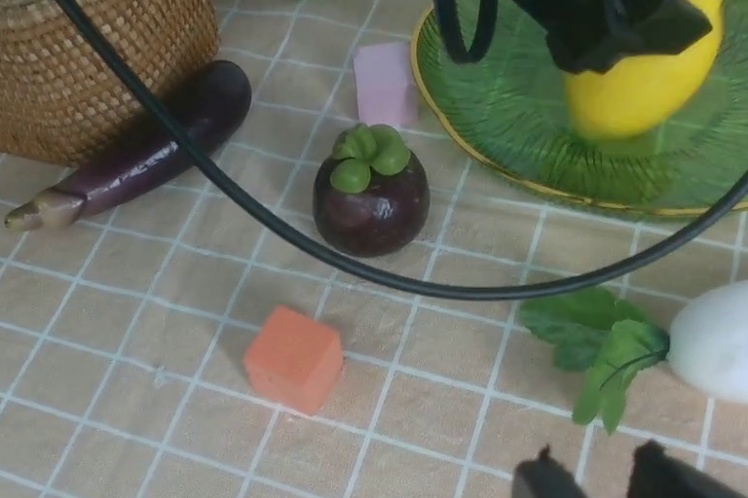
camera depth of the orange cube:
425 mm
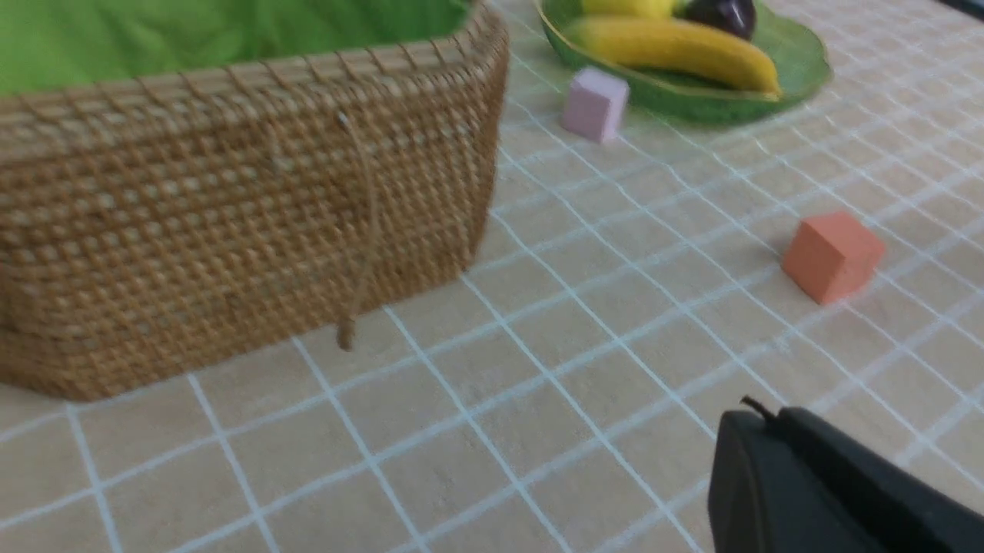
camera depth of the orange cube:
408 mm
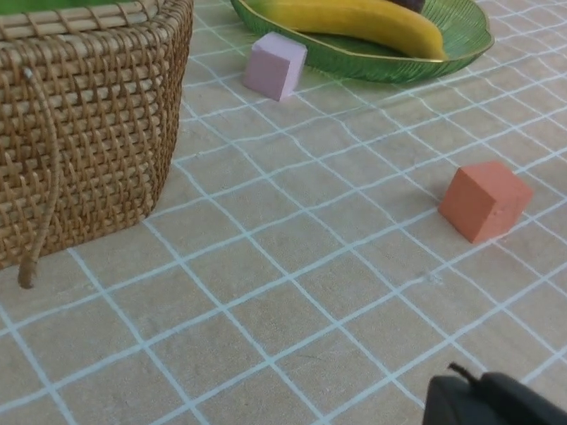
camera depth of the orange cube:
402 mm
